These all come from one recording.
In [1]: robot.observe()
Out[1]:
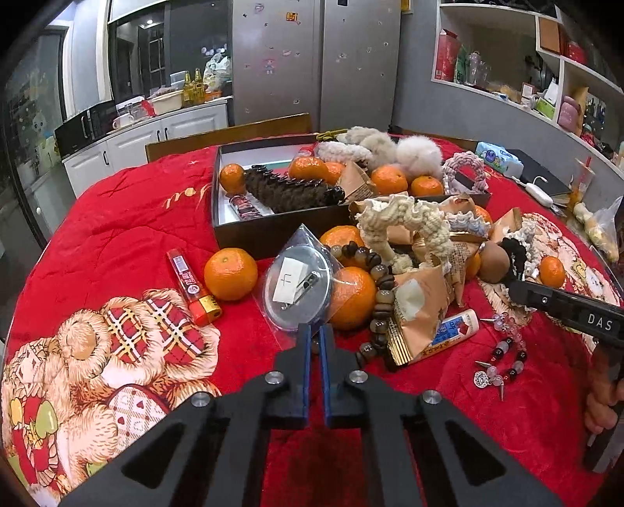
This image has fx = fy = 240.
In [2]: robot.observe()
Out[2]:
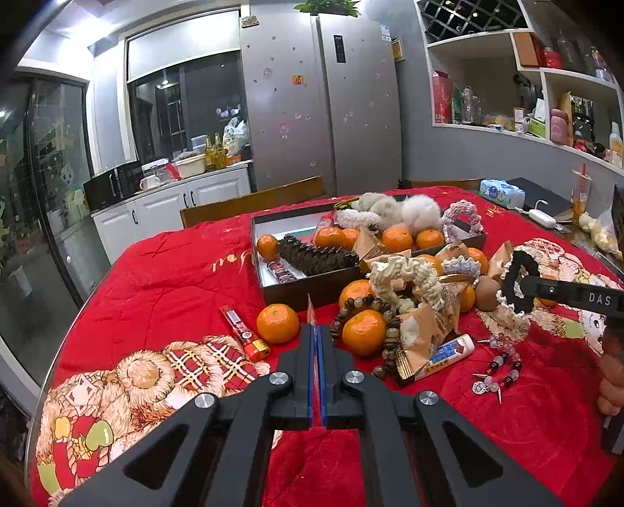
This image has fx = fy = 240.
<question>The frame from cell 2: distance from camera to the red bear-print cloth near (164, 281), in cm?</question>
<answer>That's 30.5 cm.</answer>
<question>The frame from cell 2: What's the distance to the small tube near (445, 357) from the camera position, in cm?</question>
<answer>About 16.2 cm.</answer>
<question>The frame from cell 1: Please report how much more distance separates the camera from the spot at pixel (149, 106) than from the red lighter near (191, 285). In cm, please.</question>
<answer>Roughly 90.8 cm.</answer>
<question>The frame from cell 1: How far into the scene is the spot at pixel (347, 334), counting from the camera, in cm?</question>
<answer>It's about 14.2 cm away.</answer>
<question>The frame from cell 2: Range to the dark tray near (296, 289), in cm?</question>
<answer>22.7 cm, roughly.</answer>
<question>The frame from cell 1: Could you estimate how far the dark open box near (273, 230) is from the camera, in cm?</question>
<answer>Maybe 17.2 cm.</answer>
